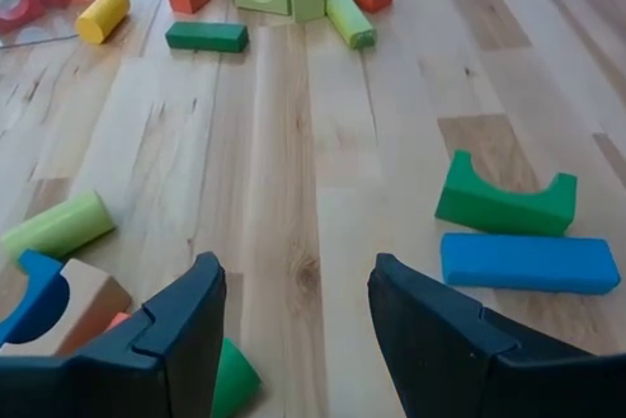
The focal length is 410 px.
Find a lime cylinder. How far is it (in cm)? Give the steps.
Pixel: (59, 225)
Opposite edges: (7, 257), (107, 207)
Apparent size = √((107 − 7)² + (257 − 207)²) = 112 px
Real size ≈ 6.3 cm
Depth = focal length × real size / apparent size = 410 × 6.3 / 112 = 23.1 cm
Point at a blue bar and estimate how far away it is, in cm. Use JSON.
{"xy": [531, 261], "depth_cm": 20.1}
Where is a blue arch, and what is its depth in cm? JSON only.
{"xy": [19, 315], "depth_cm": 20.8}
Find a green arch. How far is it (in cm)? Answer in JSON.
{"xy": [506, 198], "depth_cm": 20.8}
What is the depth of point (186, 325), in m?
0.068
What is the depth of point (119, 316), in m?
0.206
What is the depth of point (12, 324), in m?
0.205
